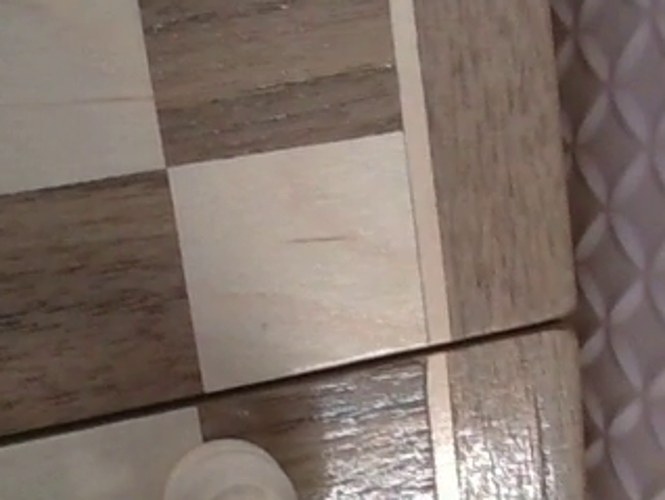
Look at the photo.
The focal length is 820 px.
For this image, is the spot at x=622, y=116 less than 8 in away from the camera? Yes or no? Yes.
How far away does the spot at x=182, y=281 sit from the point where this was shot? 3.9 in.
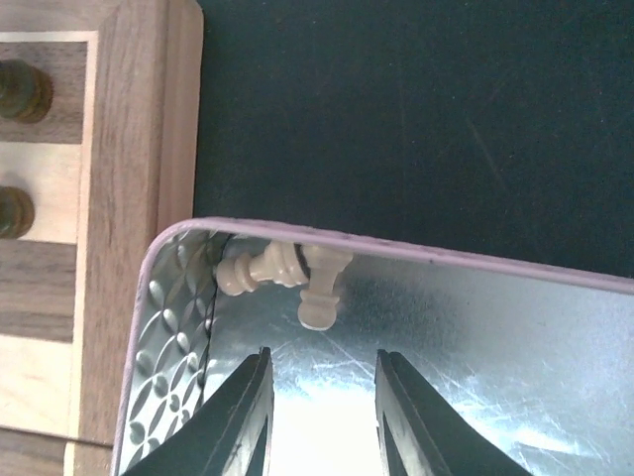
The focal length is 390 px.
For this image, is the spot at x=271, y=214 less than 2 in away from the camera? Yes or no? No.
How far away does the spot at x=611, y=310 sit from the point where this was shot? 4.3 in.
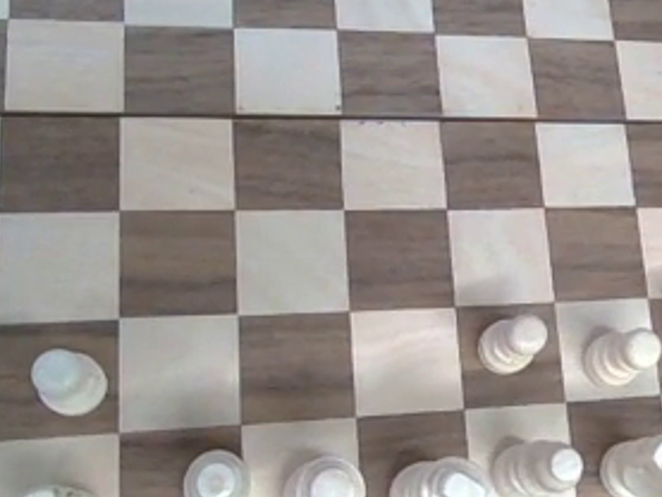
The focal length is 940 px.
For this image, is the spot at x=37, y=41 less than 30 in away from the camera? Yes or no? Yes.
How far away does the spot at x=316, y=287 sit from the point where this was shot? 10.5 in.
